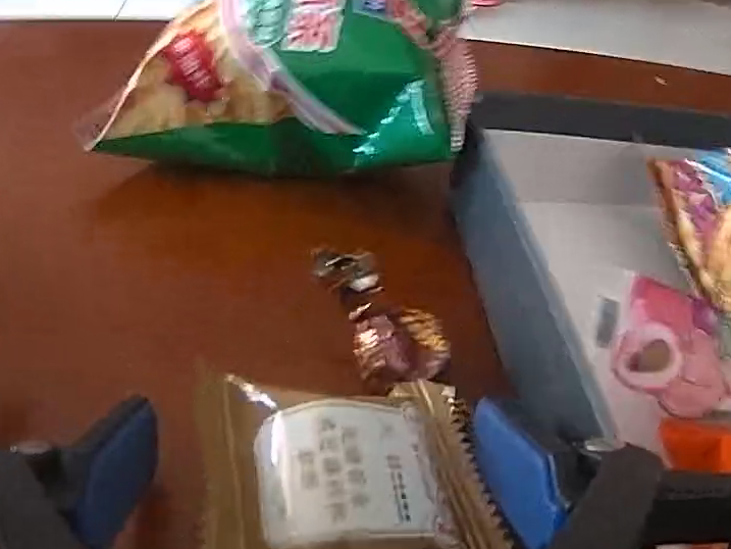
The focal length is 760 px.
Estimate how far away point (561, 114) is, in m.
0.251
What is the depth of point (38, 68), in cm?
34.3
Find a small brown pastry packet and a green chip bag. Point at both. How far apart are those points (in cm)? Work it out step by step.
Small brown pastry packet: at (341, 505), depth ≈ 11.7 cm
Green chip bag: at (295, 68), depth ≈ 23.9 cm
Offset in the image plane ≈ 9.7 cm
Depth offset = 23.9 - 11.7 = 12.2 cm
Distance = sqrt(offset in the image plane^2 + depth offset^2) = sqrt(9.7^2 + 12.2^2) = 15.6 cm
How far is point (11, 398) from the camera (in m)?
0.184
